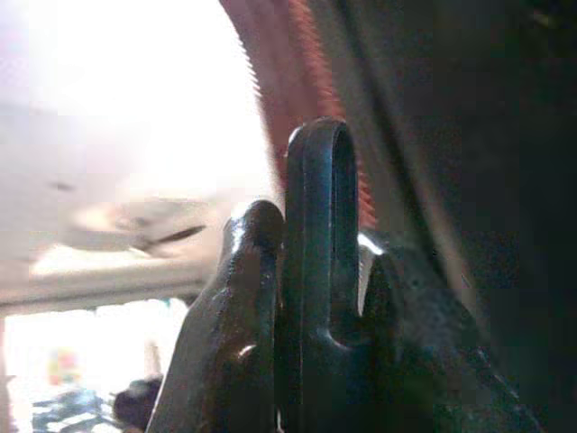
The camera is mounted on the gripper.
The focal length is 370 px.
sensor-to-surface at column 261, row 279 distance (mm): 65
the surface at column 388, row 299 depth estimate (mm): 63
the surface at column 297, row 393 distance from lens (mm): 65
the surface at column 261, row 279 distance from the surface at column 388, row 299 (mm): 22
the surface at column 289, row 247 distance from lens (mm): 76
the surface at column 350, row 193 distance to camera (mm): 78
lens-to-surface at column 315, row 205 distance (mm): 75
